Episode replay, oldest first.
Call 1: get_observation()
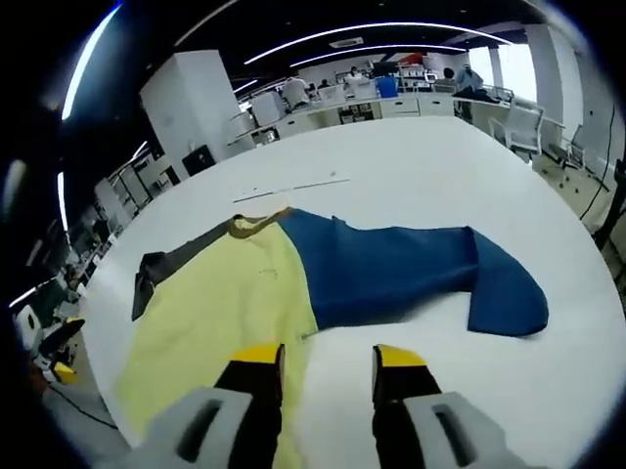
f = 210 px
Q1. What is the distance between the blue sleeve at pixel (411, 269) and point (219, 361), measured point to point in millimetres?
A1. 218 mm

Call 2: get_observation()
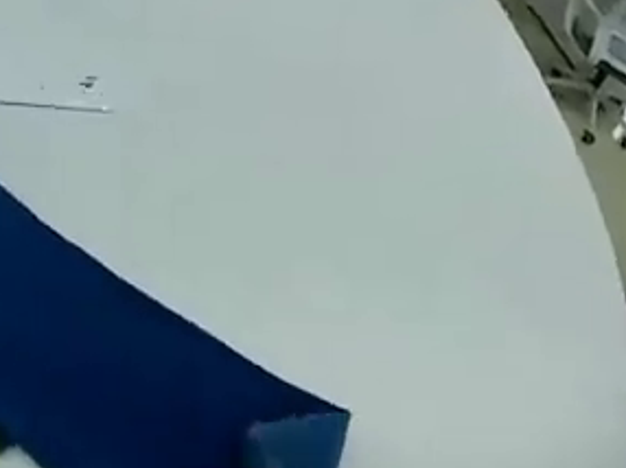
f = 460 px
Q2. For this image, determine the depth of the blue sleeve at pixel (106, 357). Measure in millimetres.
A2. 219 mm

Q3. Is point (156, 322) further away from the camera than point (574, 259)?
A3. no

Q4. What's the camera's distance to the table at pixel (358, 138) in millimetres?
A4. 367 mm

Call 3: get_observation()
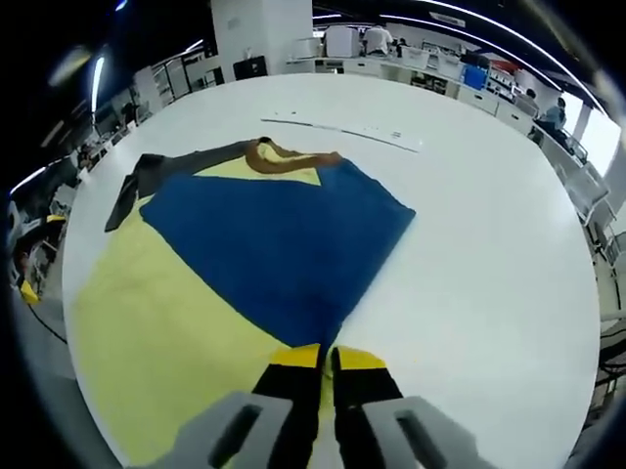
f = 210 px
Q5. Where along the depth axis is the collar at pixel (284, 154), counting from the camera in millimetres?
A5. 236 mm

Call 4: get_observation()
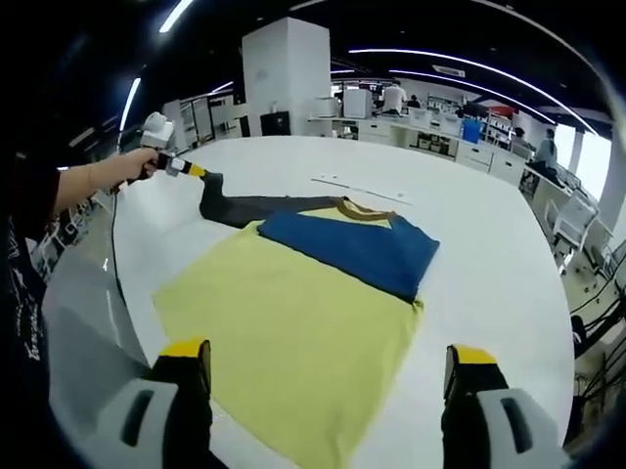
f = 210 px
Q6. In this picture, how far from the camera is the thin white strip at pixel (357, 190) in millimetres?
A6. 510 mm

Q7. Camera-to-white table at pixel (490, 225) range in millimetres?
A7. 384 mm

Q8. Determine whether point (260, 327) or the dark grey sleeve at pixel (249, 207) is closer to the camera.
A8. point (260, 327)

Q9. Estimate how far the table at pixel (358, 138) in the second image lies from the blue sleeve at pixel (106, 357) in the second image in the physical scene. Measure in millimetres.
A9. 251 mm

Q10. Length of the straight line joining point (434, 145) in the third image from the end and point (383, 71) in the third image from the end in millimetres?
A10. 108 mm

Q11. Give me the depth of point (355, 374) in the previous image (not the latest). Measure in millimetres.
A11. 78 mm

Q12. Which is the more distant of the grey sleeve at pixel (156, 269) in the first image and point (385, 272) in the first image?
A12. the grey sleeve at pixel (156, 269) in the first image

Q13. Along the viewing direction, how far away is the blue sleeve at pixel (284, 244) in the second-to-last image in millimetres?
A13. 156 mm

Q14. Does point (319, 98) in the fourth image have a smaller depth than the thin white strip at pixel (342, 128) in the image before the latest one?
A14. no

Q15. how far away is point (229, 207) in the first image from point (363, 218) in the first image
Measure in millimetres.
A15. 331 mm

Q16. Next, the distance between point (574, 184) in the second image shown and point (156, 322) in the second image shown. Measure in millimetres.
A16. 389 mm

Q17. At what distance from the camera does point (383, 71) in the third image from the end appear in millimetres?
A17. 439 mm

